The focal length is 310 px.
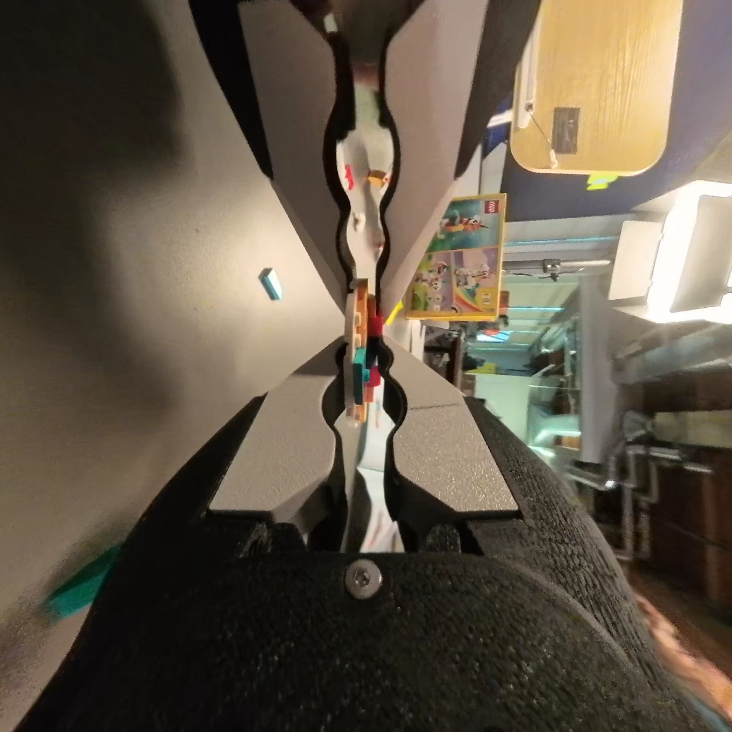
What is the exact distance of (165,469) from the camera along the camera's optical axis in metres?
0.12

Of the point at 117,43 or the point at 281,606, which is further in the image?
the point at 117,43

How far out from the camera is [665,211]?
65.5 cm

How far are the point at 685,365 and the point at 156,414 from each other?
165.99 inches

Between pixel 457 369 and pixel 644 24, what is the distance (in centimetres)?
202.9

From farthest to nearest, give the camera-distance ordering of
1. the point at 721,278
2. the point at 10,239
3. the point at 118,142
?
1. the point at 721,278
2. the point at 118,142
3. the point at 10,239

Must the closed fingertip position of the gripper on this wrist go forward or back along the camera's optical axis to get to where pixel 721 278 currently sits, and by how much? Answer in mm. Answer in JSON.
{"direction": "forward", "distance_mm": 330}

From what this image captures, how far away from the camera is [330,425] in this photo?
4.18 inches

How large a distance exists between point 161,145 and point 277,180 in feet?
0.14

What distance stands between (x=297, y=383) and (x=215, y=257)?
7.3 centimetres

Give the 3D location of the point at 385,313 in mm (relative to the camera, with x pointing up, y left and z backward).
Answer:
(23, -8, -135)

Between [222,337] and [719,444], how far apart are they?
3.99 meters

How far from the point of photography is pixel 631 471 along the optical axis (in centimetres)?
389.7

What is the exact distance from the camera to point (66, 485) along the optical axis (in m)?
0.09

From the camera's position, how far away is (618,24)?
469 millimetres

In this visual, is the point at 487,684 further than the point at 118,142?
No

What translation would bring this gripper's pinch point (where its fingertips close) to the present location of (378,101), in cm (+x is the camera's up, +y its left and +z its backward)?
(25.8, -1.3, -16.3)

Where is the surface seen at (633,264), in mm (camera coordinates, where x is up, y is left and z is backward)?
(237, -626, -719)

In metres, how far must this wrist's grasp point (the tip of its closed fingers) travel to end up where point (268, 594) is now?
0.12

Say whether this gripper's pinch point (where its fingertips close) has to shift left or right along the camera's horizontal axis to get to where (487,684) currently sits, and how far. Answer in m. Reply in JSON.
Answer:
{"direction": "right", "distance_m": 0.016}

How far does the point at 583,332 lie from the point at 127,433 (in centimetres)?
576.5

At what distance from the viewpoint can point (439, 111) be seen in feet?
0.30

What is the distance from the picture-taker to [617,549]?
3.92 m

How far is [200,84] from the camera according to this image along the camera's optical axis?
0.12 meters

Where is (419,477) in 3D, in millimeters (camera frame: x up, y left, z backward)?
(-26, -12, -71)

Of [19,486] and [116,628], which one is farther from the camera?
[19,486]

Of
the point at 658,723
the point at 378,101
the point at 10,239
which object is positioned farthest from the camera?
the point at 378,101
